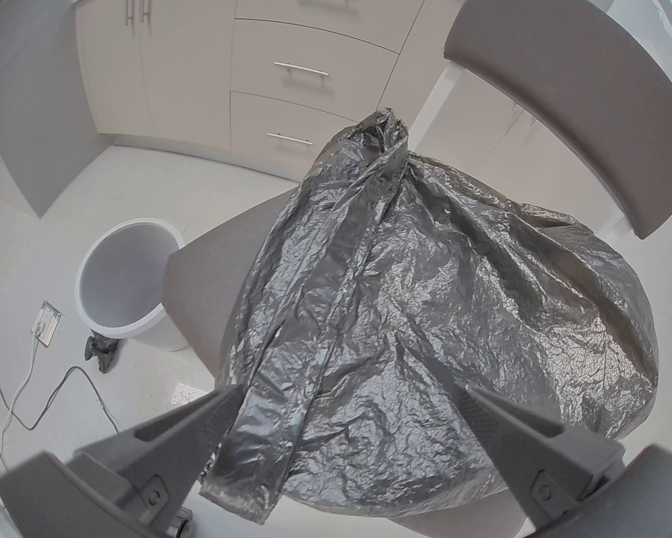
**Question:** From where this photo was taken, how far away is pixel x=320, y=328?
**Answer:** The camera is 0.115 metres from pixel x=320, y=328.

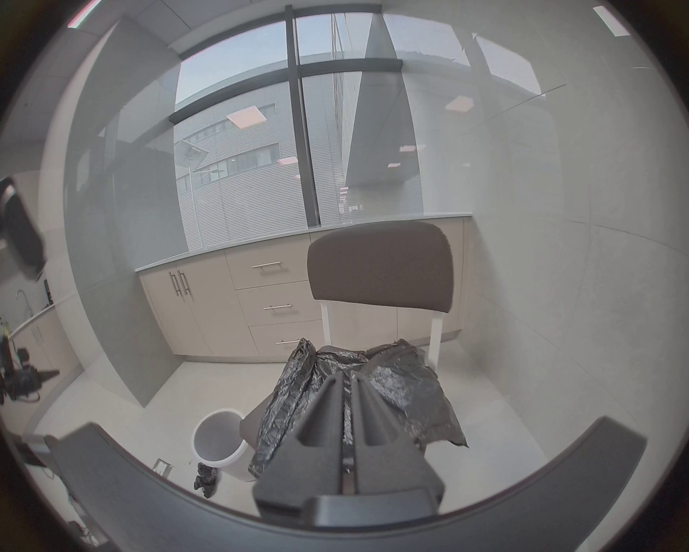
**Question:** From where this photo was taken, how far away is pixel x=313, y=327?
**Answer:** The camera is 0.964 metres from pixel x=313, y=327.

